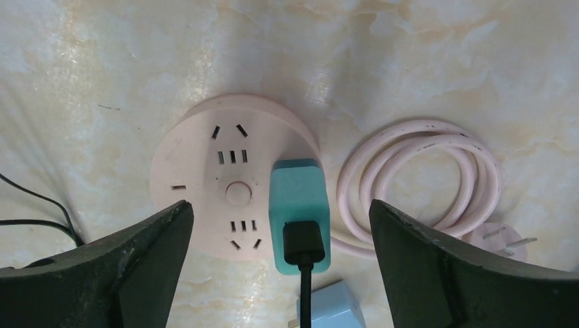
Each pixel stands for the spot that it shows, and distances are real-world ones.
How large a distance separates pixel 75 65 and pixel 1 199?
0.116 m

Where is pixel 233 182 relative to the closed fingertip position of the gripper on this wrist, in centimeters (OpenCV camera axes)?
(-2.8, -1.1, 1.6)

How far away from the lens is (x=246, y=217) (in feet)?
0.576

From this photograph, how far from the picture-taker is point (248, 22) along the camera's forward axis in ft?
0.517

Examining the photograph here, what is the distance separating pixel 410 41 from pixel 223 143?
4.62 inches

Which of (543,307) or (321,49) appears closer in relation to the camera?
(543,307)

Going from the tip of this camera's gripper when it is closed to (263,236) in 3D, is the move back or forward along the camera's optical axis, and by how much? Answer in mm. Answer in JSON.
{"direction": "forward", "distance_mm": 33}

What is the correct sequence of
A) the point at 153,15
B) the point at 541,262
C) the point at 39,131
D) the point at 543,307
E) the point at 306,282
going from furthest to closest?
the point at 541,262 → the point at 39,131 → the point at 153,15 → the point at 306,282 → the point at 543,307

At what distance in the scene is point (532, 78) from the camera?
17.4cm

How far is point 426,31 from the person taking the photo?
161 mm

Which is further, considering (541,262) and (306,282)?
(541,262)

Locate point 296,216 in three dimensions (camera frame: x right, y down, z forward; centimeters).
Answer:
(0.3, 2.2, 13.0)

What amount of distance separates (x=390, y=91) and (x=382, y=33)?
33 mm

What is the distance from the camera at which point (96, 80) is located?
16.8 cm

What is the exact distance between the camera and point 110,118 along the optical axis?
0.178 meters

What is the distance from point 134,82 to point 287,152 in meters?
0.098

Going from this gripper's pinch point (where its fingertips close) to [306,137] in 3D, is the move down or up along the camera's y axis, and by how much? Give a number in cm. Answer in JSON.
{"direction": "up", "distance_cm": 3.6}

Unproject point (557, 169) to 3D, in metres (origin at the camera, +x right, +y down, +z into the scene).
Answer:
(0.184, 0.002, 0.201)

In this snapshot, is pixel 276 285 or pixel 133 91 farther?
pixel 276 285

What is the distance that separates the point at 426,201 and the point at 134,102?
0.202 metres

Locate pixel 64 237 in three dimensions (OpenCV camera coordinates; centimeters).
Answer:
(-16.6, 5.3, 21.5)

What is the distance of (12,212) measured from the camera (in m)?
0.205

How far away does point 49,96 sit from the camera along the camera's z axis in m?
0.171

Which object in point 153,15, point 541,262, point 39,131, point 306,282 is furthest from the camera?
point 541,262

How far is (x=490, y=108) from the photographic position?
18.1 centimetres

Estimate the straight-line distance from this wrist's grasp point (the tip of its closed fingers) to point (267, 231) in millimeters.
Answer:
38

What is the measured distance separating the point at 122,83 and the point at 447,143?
0.646 feet
